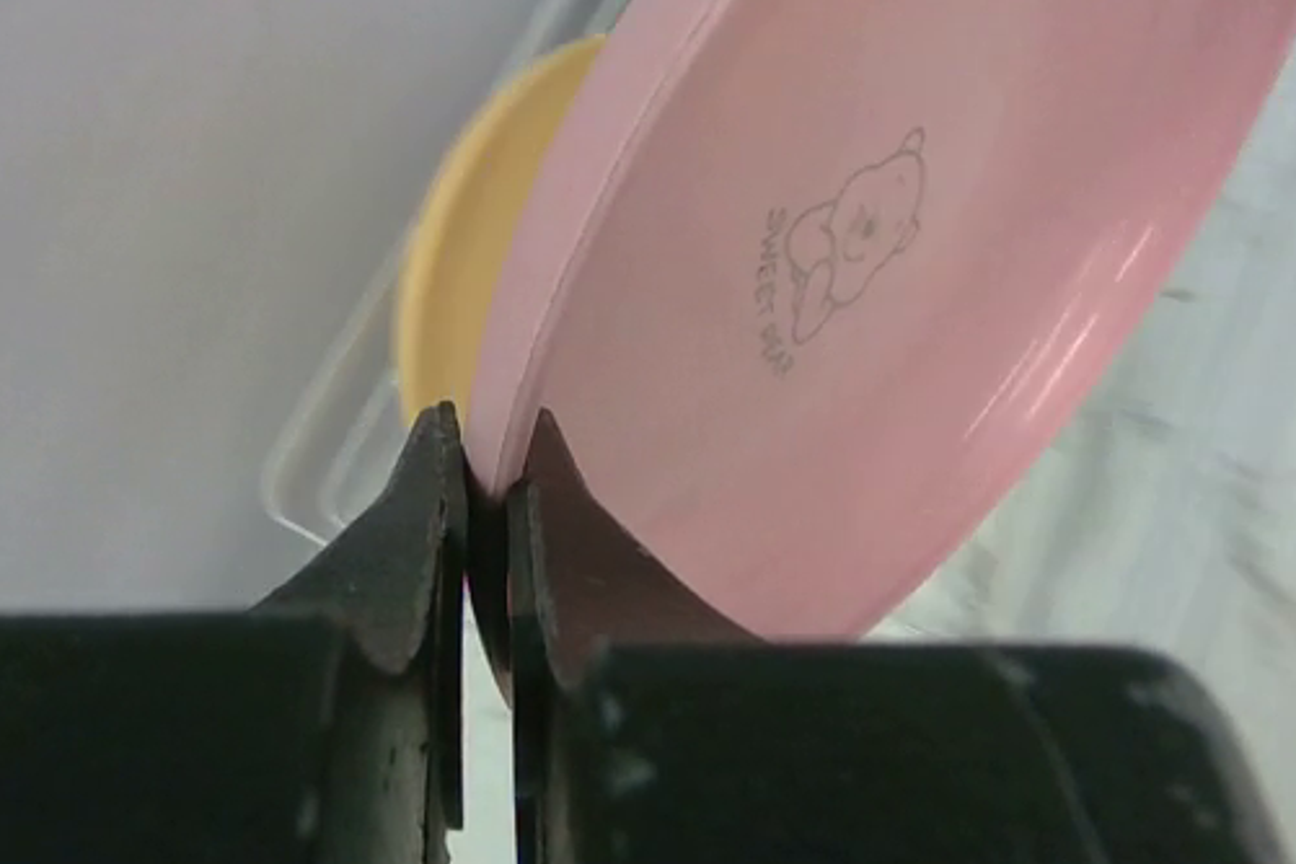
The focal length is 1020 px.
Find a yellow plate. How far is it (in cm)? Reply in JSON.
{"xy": [487, 172], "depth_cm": 34.4}
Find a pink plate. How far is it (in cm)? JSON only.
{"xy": [896, 146], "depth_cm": 17.1}
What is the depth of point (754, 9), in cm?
13.0
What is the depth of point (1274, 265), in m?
0.410
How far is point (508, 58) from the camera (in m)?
0.560
